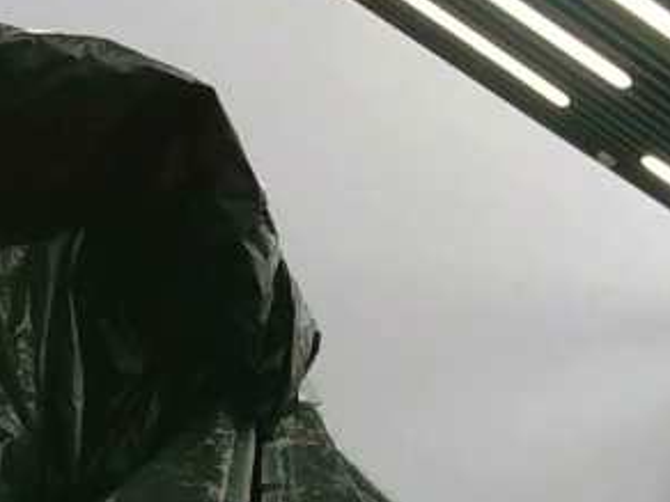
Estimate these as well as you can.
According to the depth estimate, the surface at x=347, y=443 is 885 millimetres from the camera.
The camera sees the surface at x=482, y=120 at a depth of 888 millimetres.
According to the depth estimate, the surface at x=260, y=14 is 859 millimetres from the camera.
